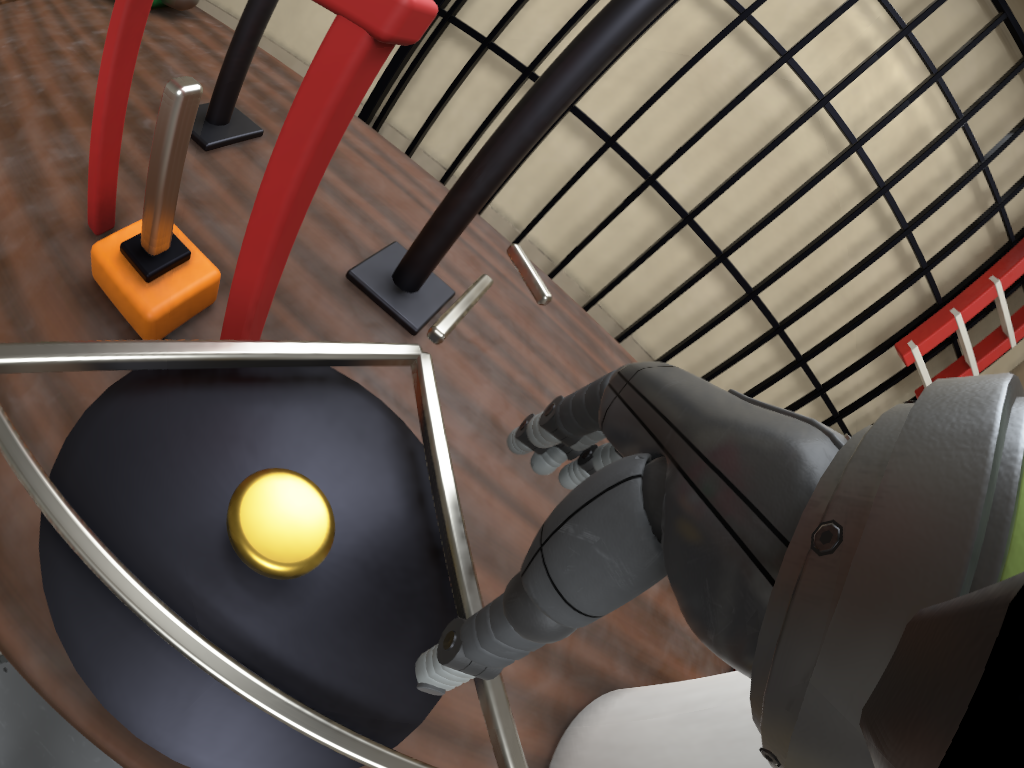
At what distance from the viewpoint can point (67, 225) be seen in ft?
0.76

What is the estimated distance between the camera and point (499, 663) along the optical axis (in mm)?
93

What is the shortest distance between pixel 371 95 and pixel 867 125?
6.384 feet

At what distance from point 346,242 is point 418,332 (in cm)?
14.1

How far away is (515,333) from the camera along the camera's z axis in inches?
22.14

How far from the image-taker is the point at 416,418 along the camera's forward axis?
0.39m

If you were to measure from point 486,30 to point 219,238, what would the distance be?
5.102 ft

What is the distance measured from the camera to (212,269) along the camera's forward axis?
0.28 m

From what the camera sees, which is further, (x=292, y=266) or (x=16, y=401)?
(x=292, y=266)

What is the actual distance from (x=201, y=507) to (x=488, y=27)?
5.994 ft

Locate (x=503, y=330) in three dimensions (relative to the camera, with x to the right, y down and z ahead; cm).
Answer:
(-1.1, -6.7, 55.0)

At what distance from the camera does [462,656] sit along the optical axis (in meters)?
0.09

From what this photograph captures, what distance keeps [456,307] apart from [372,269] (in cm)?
26.3

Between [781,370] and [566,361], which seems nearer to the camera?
[566,361]

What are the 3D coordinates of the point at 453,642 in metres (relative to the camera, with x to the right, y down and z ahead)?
(-0.015, 0.066, 0.098)

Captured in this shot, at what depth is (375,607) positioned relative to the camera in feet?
0.49

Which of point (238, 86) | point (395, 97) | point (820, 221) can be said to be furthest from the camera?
point (395, 97)

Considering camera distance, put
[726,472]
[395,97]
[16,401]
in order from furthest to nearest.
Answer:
[395,97], [16,401], [726,472]

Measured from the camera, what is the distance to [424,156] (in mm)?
1669

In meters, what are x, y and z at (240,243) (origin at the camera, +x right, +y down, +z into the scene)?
(-0.267, -0.138, 0.360)

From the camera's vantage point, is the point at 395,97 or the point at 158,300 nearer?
the point at 158,300

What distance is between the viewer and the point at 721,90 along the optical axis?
3.930 ft

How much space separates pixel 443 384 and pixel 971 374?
2.18 m
